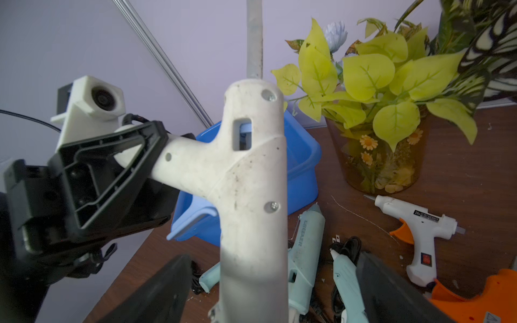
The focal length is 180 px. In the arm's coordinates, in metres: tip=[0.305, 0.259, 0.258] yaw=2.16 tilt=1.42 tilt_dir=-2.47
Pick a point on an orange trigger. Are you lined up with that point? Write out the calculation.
Orange trigger: at (402, 232)
Spot straight below the gripper: (279, 269)
Gap right in the picture ≈ 0.119 m
Gap up in the picture ≈ 0.122 m
Picture right, in the arm's axes = (cos(yaw), sin(yaw)) = (cos(2.16), sin(2.16)) = (-0.556, 0.831)
Picture up, in the arm's axes = (-sin(yaw), cos(yaw)) = (-0.831, -0.556)
Move = gap right * picture right + gap up * picture up = 0.119 * (-0.556, 0.831) + 0.122 * (-0.831, -0.556) = (-0.168, 0.031) m
Target = tip + move = (0.305, 0.259) + (-0.168, 0.031) = (0.137, 0.290) m
Length of the move = sqrt((-0.168)^2 + 0.031^2) = 0.171 m
Lined up (within 0.02 m)? 0.171 >= 0.02, so no
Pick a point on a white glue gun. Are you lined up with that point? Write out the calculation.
White glue gun: at (424, 225)
Spot straight below the gripper: (279, 269)
Gap right in the picture ≈ 0.147 m
Gap up in the picture ≈ 0.119 m
Picture right, in the arm's axes = (cos(yaw), sin(yaw)) = (cos(2.16), sin(2.16)) = (-0.556, 0.831)
Picture up, in the arm's axes = (-sin(yaw), cos(yaw)) = (-0.831, -0.556)
Move = gap right * picture right + gap up * picture up = 0.147 * (-0.556, 0.831) + 0.119 * (-0.831, -0.556) = (-0.181, 0.056) m
Target = tip + move = (0.305, 0.259) + (-0.181, 0.056) = (0.124, 0.315) m
Length of the move = sqrt((-0.181)^2 + 0.056^2) = 0.189 m
Lined up (within 0.02 m)? 0.189 >= 0.02, so no
